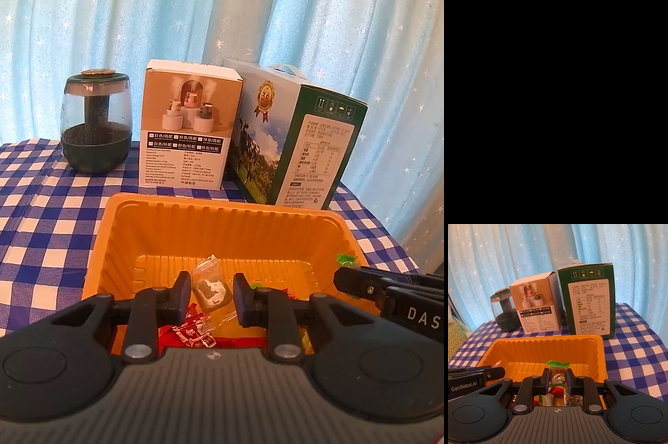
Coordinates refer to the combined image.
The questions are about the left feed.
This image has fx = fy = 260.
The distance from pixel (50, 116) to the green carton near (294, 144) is 71.2 cm.
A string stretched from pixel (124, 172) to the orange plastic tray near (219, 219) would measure 22.7 cm.
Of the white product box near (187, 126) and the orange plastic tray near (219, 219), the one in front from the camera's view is the orange plastic tray.
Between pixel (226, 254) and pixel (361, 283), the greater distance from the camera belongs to pixel (226, 254).
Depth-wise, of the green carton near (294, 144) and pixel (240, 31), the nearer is the green carton near (294, 144).
